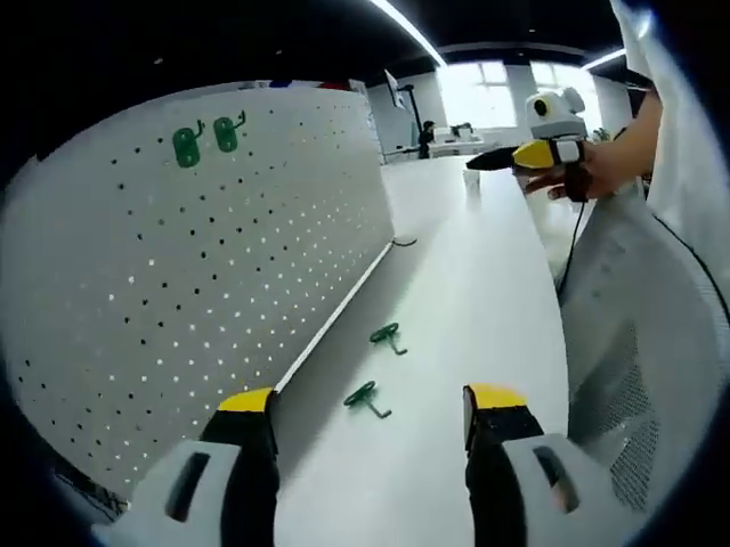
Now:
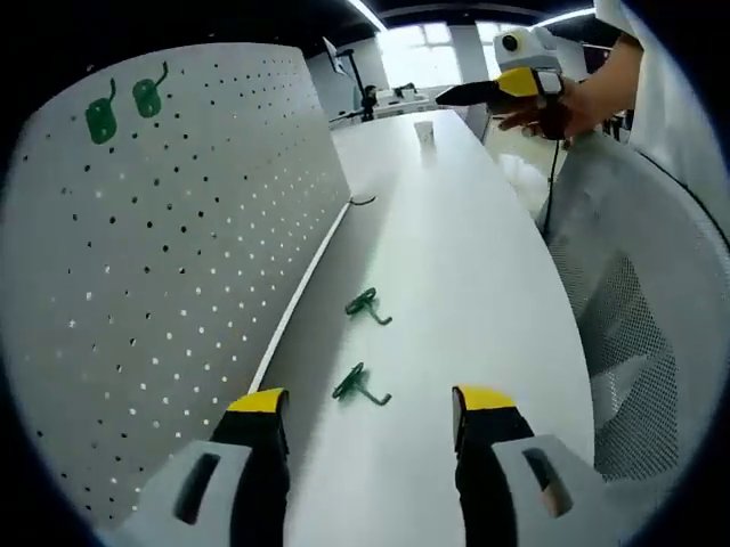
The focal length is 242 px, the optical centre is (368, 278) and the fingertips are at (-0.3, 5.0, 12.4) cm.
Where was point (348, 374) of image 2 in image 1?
[360, 387]
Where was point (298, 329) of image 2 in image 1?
[323, 352]
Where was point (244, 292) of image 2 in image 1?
[276, 319]
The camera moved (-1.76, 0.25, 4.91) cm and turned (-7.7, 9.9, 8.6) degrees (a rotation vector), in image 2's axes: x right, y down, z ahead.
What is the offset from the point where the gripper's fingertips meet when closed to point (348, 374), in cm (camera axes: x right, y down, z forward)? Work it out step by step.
Same point in image 1: (360, 387)
Lens distortion: too large to triangulate
Estimated depth: about 23.1 cm
Right of the camera: about -2.1 cm
Down from the camera: about 9.7 cm
From the fingertips = (right, down, depth) - fingertips = (-2.1, 9.7, 23.1) - (-0.3, 5.0, 12.4) = (-1.8, 4.7, 10.7) cm
Between the fingers? no
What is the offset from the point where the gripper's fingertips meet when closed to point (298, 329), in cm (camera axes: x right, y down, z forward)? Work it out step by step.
Same point in image 1: (323, 352)
Lens distortion: small
Without the rotation = (323, 352) rotated by (7.7, -9.9, -8.6) degrees = (290, 329)
Shift in x = 290 - 298 = -8 px, too small to triangulate
Estimated depth: about 29.1 cm
Right of the camera: about -8.9 cm
Down from the camera: about 6.5 cm
From the fingertips = (right, down, depth) - fingertips = (-8.9, 6.5, 29.1) - (-0.3, 5.0, 12.4) = (-8.6, 1.5, 16.7) cm
Between the fingers? no
